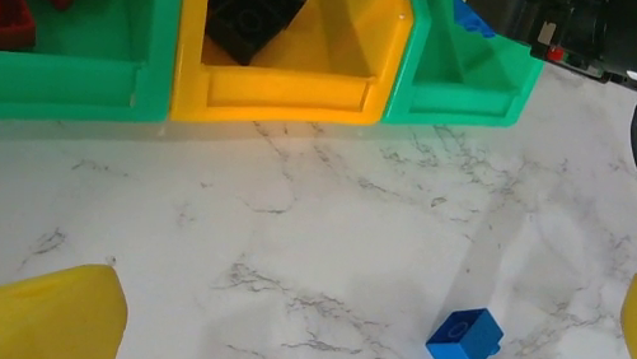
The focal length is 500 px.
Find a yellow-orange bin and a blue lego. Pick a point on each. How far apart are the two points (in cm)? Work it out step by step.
Yellow-orange bin: at (300, 77), depth ≈ 25.9 cm
Blue lego: at (469, 335), depth ≈ 27.9 cm
Difference across the image ≈ 17.0 cm
Depth difference = 27.9 − 25.9 = 2.0 cm
Distance = √(difference across the image² + depth difference²) = √(17.0² + 2.0²) = 17.1 cm
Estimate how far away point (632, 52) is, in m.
0.215
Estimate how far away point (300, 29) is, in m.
0.326
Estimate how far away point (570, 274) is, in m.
0.387
